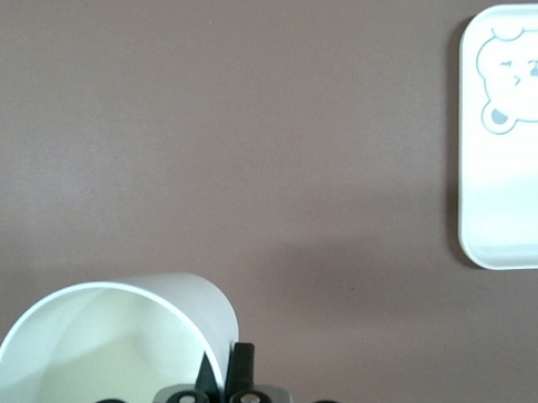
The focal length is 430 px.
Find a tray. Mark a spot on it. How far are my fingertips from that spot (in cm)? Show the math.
Where the fingertips would meet: pixel (228, 382), depth ≈ 16.4 cm
Tray: pixel (529, 195), depth ≈ 37.3 cm
Forward = object depth - fingertip depth = 37.3 - 16.4 = 20.9 cm
Right of the fingertips ≈ 25.0 cm
Down from the fingertips ≈ -8.4 cm
Total distance = √(forward² + right² + down²) = √(20.9² + 25.0² + (-8.4)²) = 33.7 cm
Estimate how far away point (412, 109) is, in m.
0.370
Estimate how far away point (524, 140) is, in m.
0.369
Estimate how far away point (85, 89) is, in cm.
36.8
